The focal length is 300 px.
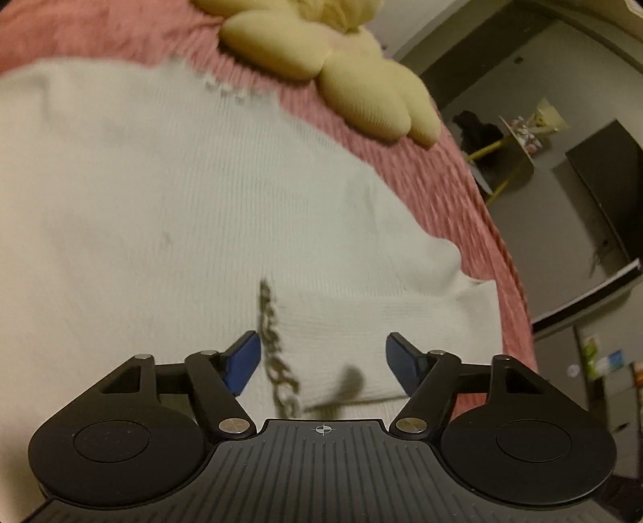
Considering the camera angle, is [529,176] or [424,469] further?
[529,176]

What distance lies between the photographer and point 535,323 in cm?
131.0

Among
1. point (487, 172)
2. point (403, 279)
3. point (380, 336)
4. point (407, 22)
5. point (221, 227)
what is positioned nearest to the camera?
point (221, 227)

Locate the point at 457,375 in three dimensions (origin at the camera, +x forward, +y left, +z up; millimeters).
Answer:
(86, -44, -35)

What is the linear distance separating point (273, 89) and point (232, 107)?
9.4cm

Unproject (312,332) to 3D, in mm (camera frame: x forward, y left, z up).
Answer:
(182, 6, -41)

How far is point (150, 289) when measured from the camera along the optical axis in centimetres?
13.5

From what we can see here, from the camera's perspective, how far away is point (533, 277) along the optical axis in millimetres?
1597

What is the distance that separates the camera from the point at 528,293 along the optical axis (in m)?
1.604

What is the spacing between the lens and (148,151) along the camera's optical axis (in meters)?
0.167

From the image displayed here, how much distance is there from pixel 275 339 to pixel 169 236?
8.4cm

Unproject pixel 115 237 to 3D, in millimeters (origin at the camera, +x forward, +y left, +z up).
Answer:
(133, 111, 15)

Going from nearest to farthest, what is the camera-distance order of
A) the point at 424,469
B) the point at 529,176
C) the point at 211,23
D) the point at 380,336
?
the point at 424,469
the point at 380,336
the point at 211,23
the point at 529,176

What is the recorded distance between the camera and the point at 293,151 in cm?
26.0

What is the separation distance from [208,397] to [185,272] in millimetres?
97

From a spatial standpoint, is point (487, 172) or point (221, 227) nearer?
point (221, 227)

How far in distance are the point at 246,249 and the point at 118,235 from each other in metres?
0.080

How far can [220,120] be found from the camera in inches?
8.77

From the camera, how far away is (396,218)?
12.10 inches

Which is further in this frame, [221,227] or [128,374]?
[221,227]

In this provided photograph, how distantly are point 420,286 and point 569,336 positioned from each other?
146.4 cm

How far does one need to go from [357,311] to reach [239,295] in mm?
88

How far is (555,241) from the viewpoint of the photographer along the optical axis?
151.4cm
